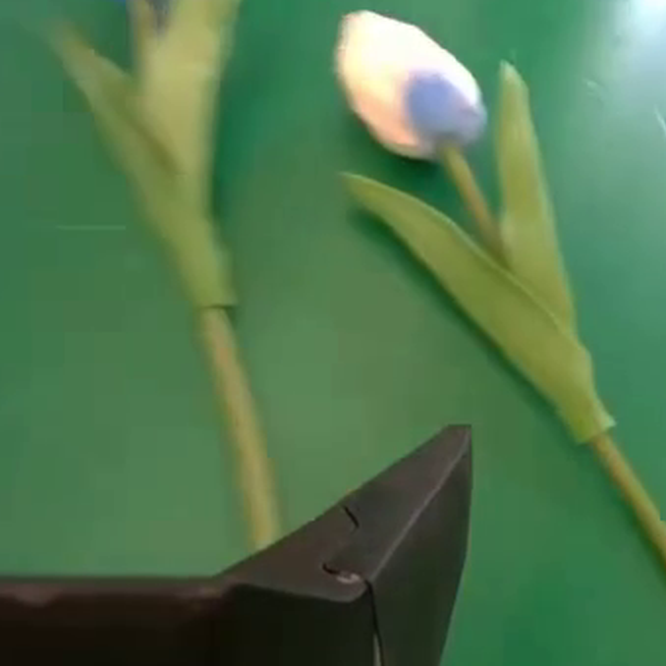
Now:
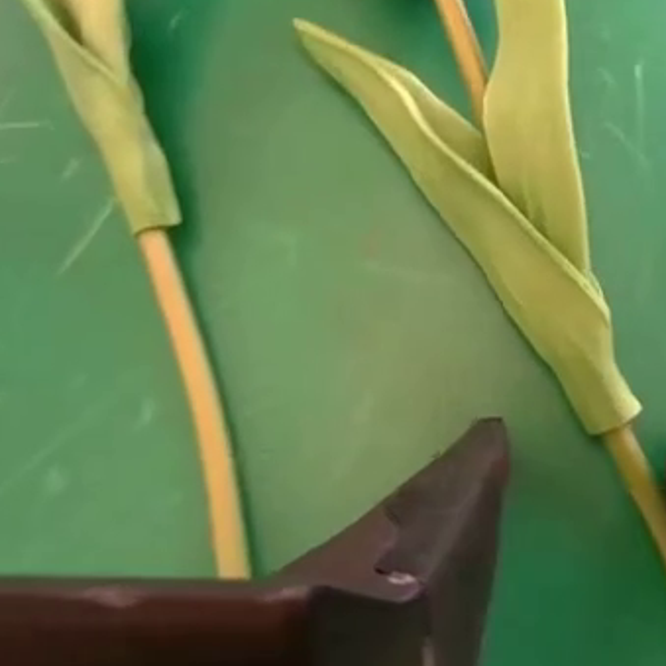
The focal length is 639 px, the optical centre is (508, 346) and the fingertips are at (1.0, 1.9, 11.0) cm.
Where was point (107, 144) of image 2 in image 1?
[182, 246]
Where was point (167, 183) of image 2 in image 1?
[230, 276]
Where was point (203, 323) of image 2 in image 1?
[249, 375]
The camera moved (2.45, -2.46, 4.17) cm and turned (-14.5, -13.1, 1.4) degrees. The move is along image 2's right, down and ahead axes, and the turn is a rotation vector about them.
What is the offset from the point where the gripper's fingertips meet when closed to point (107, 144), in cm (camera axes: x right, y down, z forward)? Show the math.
Same point in image 1: (182, 246)
Lens distortion: small
Corrected for the turn = (182, 246) rotated by (14.5, 13.1, -1.4) degrees = (330, 92)
Parallax in x = 330 - 107 = 223 px
Pixels from centre = 330 - 508 = -178 px
Depth = (focal length · move right - pixels from centre · move ahead) / parallax = (639 · 2.45 - (-178) · 4.17) / 223 = (1565.55 - (-742.26)) / 223 = 2307.81 / 223 = 10.3 cm
Right of the camera = (x - centre x) · depth / focal length = (107 - 508) · 10.3 / 639 = -6.5 cm
Down from the camera = (y - centre y) · depth / focal length = (144 - 346) · 10.3 / 639 = -3.3 cm
Offset = (right, down, depth) - fingertips = (-6.5, -3.3, 10.3) - (1.0, 1.9, 11.0) = (-7.5, -5.2, -0.7) cm
Would closing now pinch that exact spot? no
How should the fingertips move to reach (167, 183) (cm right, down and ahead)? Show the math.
Same point in image 1: (230, 276)
Lens distortion: small
Corrected for the turn = (230, 276) rotated by (14.5, 13.1, -1.4) degrees = (377, 120)
Parallax in x = 377 - 167 = 210 px
Pixels from centre = 377 - 508 = -131 px
Depth = (focal length · move right - pixels from centre · move ahead) / parallax = (639 · 2.45 - (-131) · 4.17) / 210 = (1565.55 - (-546.27)) / 210 = 2111.82 / 210 = 10.1 cm
Right of the camera = (x - centre x) · depth / focal length = (167 - 508) · 10.1 / 639 = -5.4 cm
Down from the camera = (y - centre y) · depth / focal length = (183 - 346) · 10.1 / 639 = -2.6 cm
Offset = (right, down, depth) - fingertips = (-5.4, -2.6, 10.1) - (1.0, 1.9, 11.0) = (-6.4, -4.5, -0.9) cm
Would closing now pinch that exact spot? no
